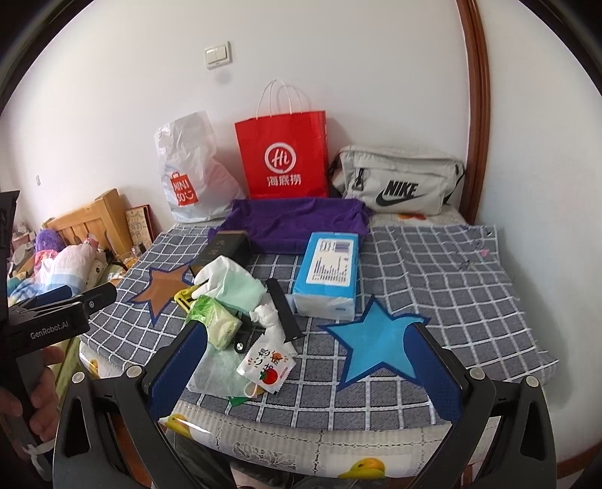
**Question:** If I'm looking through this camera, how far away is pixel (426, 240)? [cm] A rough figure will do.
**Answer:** It's roughly 49 cm from the lens.

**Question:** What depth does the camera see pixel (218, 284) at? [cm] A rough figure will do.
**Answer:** Depth: 37 cm.

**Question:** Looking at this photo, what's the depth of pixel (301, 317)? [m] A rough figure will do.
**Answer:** Around 0.36 m.

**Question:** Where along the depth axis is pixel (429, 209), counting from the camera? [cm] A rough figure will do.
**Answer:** Pixel (429, 209) sits about 57 cm away.

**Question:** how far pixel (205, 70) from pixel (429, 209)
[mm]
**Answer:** 818 mm

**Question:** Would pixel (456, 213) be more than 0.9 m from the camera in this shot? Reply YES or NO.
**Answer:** NO

